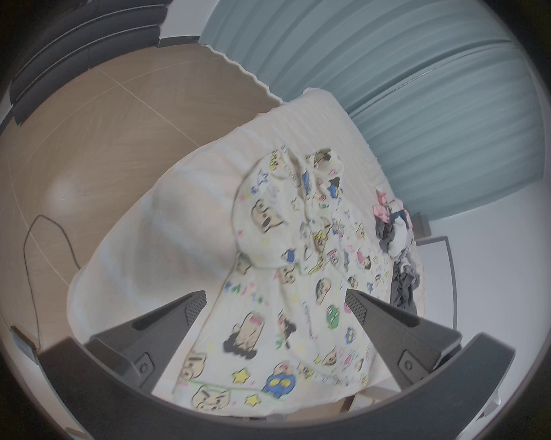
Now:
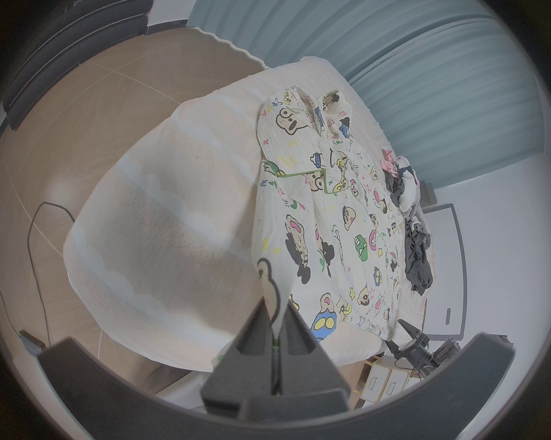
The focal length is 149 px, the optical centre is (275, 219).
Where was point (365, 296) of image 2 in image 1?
[331, 358]
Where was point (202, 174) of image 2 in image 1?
[175, 279]
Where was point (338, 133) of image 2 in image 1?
[325, 195]
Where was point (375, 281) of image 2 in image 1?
[346, 340]
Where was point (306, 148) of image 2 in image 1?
[278, 247]
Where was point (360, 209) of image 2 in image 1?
[336, 278]
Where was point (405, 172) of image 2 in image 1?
[397, 218]
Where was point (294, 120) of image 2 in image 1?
[268, 216]
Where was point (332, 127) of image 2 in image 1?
[320, 187]
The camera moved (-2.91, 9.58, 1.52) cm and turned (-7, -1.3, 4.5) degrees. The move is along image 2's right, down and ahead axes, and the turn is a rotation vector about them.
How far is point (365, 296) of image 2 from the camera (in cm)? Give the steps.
In image 1: (331, 358)
Lens distortion: too large to triangulate
Depth ≈ 23.3 cm
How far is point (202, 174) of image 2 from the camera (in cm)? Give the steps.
In image 1: (175, 279)
Lens distortion: too large to triangulate
Depth ≈ 12.7 cm
